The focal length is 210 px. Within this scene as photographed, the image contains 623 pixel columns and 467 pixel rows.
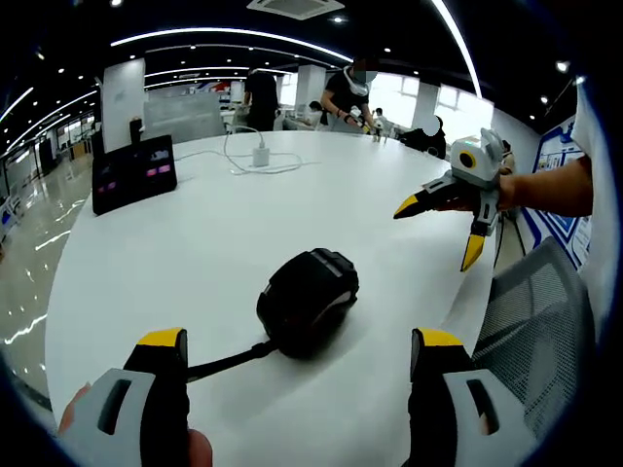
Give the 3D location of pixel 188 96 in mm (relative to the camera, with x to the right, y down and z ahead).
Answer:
(-662, -783, 822)

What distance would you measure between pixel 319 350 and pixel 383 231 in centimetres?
25.1

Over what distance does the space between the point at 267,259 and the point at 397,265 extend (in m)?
0.19

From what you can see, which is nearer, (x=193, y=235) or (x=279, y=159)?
(x=193, y=235)

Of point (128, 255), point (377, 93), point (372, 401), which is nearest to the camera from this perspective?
point (372, 401)

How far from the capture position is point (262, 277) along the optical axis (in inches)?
9.57

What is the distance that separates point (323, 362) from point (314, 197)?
1.097ft

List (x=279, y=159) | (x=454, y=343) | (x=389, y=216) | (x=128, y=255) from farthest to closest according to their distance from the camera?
(x=279, y=159) → (x=389, y=216) → (x=128, y=255) → (x=454, y=343)

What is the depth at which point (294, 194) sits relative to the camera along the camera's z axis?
17.15 inches

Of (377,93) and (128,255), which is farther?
(377,93)

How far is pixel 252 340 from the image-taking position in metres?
0.18

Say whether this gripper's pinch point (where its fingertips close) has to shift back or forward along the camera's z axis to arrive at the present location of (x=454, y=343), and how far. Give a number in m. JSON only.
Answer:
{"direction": "back", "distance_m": 0.040}

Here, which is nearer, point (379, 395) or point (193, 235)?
point (379, 395)

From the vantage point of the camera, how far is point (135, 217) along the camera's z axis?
30.7 centimetres

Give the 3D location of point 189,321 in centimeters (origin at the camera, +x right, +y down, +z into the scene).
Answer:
(-12.3, 9.0, 17.9)

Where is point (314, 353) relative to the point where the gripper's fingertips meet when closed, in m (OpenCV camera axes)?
(0.005, 0.054, 0.058)

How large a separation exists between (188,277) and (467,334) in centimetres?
37.2

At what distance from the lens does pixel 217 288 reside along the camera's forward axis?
0.723ft

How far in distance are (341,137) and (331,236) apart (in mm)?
1088

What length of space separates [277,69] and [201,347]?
749.4 centimetres

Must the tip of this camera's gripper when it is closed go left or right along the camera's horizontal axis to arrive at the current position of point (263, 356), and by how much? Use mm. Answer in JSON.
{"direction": "left", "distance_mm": 42}

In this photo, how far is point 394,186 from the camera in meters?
0.57

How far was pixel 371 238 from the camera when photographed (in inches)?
13.13

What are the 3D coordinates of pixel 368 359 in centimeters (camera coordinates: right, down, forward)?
(6.2, 12.3, 17.1)

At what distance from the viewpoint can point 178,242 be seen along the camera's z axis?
27.1 cm

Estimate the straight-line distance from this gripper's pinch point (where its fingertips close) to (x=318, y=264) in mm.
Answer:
49

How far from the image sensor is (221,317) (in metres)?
0.19
